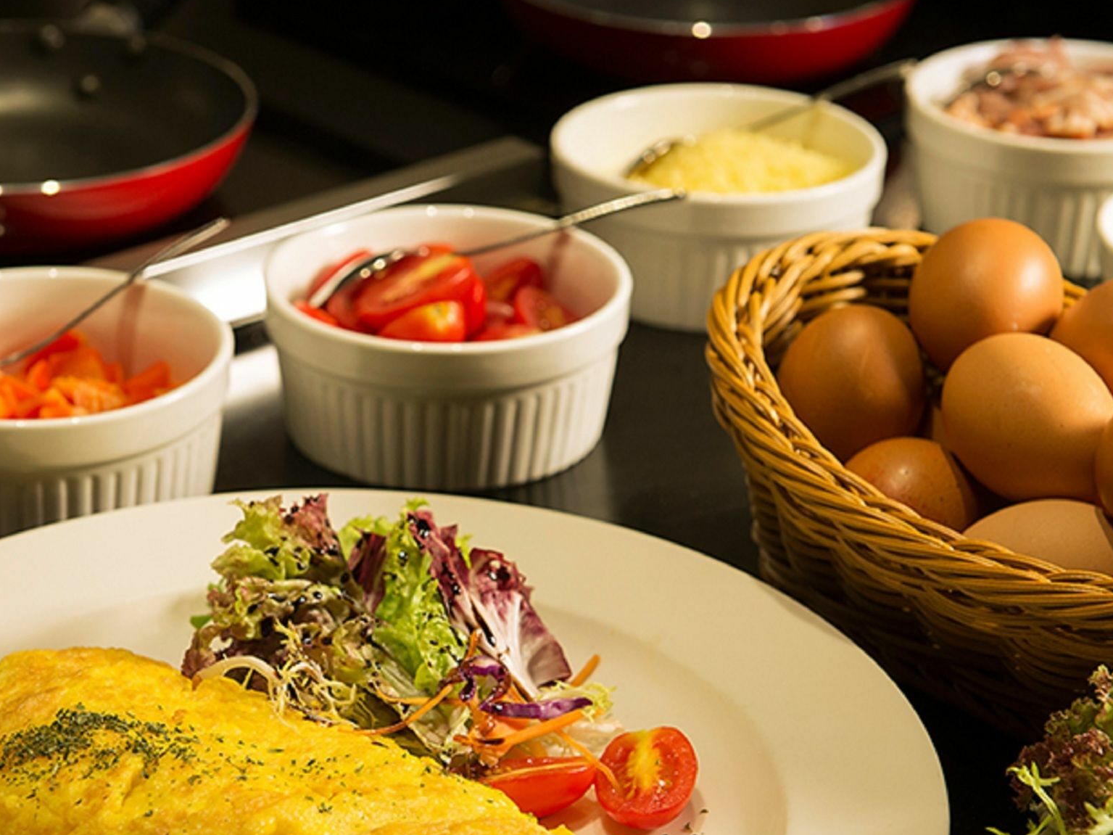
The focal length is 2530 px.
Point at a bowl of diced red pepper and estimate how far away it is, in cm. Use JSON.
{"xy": [37, 409], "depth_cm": 72.5}
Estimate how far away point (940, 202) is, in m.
0.91
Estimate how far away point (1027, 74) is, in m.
0.92
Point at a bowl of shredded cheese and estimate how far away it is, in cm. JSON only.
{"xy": [716, 181], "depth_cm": 85.2}
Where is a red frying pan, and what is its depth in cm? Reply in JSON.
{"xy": [5, 130], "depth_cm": 92.5}
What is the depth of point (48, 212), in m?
0.82
